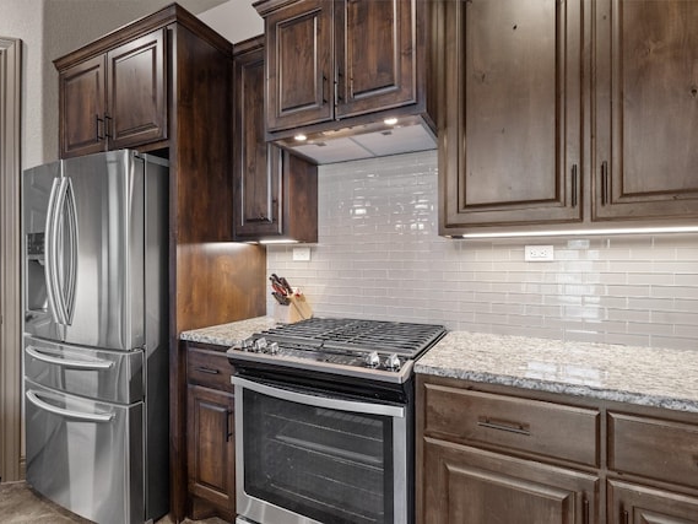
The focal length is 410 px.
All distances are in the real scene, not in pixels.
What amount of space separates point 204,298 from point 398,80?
1446 mm

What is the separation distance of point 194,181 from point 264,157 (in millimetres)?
383

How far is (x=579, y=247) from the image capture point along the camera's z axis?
71.1 inches

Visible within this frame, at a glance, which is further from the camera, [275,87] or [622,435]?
[275,87]

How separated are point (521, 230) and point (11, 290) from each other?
2933 mm

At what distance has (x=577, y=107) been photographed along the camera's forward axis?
150cm

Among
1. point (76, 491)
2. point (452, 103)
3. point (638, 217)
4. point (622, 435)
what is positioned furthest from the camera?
point (76, 491)

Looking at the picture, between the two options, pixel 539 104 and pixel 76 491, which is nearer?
pixel 539 104

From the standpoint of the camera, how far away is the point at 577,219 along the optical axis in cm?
152

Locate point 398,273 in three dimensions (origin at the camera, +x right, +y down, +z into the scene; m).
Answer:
(0.27, 0.06, 2.23)

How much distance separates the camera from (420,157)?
7.06 ft

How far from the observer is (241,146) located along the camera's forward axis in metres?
2.29

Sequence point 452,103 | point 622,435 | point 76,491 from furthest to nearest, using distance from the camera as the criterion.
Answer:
point 76,491 → point 452,103 → point 622,435

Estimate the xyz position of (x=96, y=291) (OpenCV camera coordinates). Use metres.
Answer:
(-1.20, 0.14, 1.96)

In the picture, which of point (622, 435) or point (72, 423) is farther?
point (72, 423)

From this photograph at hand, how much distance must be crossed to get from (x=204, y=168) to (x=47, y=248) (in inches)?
34.8

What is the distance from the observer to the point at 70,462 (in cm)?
205

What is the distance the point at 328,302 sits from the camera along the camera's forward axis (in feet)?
8.04

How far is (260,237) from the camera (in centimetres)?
227

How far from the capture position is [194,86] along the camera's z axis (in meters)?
2.11

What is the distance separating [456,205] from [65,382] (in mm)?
2083

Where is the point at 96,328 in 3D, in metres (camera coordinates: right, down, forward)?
(-1.20, 0.31, 1.96)

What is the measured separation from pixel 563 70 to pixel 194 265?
6.12ft
